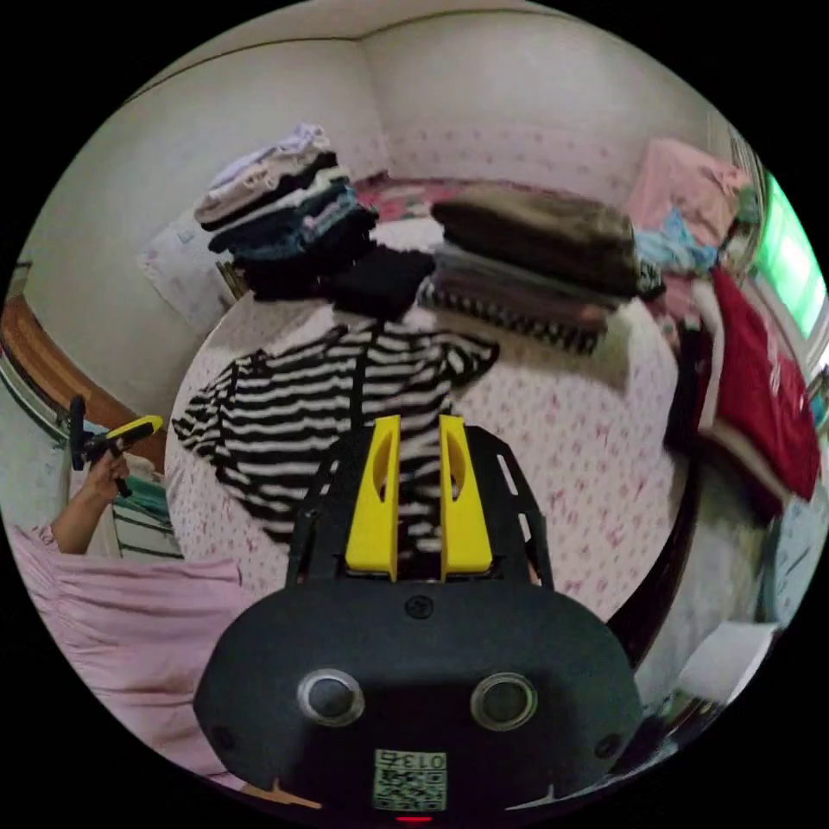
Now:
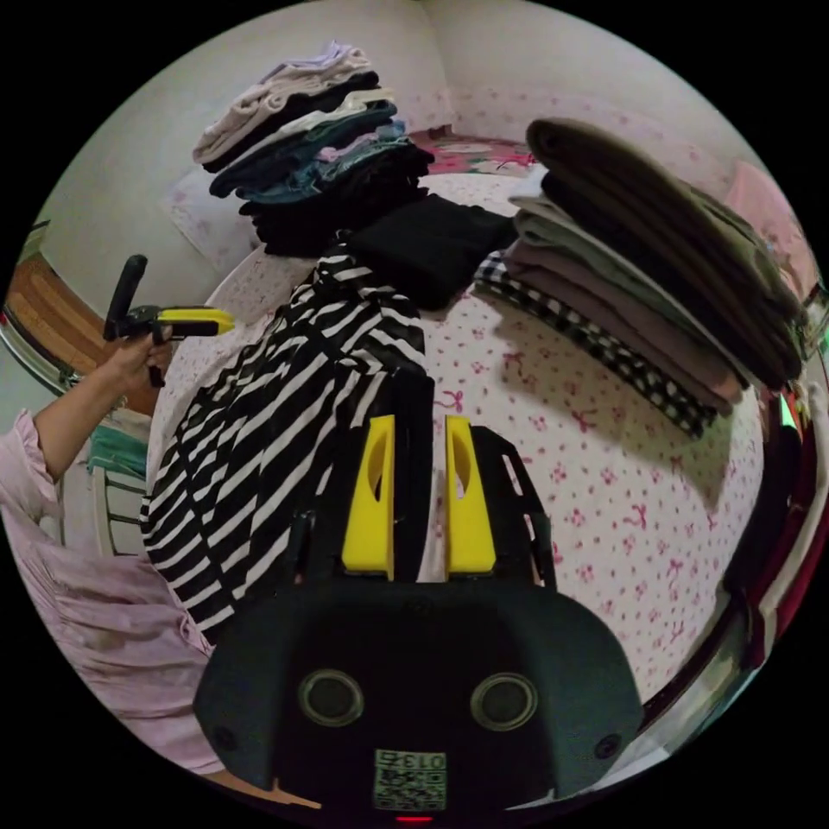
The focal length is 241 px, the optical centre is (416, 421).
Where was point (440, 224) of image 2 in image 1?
[389, 266]
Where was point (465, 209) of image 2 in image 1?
[405, 253]
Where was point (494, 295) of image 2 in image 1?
[429, 304]
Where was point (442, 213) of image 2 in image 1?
[389, 258]
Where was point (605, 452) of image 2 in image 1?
[515, 374]
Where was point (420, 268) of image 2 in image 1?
[381, 294]
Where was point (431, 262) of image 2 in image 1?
[387, 290]
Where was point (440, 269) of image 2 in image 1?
[394, 294]
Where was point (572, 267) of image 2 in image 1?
[470, 276]
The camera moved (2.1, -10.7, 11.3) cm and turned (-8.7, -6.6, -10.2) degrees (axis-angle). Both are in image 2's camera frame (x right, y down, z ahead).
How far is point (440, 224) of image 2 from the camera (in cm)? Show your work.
Same point in image 1: (389, 266)
Lens distortion: too large to triangulate
Depth: about 25.1 cm
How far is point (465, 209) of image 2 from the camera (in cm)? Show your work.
Same point in image 1: (405, 253)
Lens distortion: too large to triangulate
Depth: about 28.2 cm
